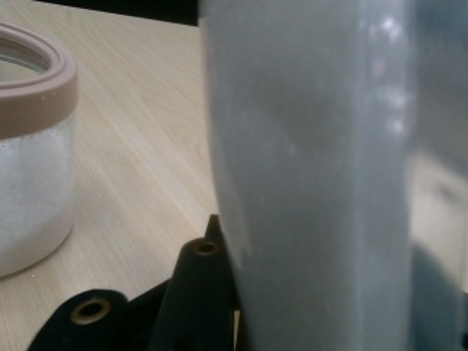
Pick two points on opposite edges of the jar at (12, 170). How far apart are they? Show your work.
True span ≈ 11.0 cm
Endpoints: (12, 25), (12, 272)
Span in the image = 272 − 25 = 247 px
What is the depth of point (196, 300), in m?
0.062
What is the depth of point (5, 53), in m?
0.139
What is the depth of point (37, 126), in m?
0.114
